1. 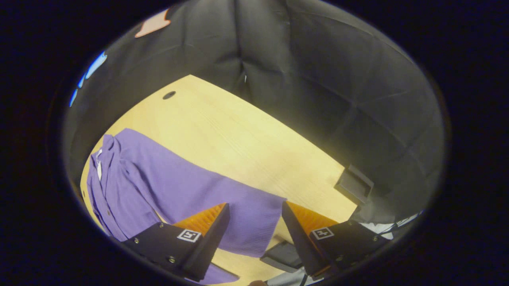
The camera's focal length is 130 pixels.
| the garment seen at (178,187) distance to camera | 17.8 centimeters |
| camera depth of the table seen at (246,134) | 24.7 centimeters |
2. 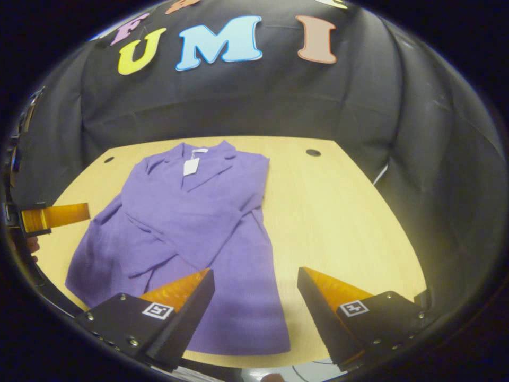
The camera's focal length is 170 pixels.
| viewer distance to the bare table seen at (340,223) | 30.2 centimeters |
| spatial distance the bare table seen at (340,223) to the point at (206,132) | 62.8 centimeters |
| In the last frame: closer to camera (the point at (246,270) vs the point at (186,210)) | The point at (246,270) |
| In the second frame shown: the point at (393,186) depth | 55.7 centimeters |
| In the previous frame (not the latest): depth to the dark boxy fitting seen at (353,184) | 15.6 centimeters |
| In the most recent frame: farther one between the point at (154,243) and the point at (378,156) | The point at (378,156) |
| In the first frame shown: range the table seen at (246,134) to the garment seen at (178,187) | 16.7 centimeters |
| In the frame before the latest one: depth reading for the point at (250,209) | 16.1 centimeters |
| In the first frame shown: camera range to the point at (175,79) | 43.4 centimeters |
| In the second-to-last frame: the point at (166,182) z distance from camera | 18.0 centimeters |
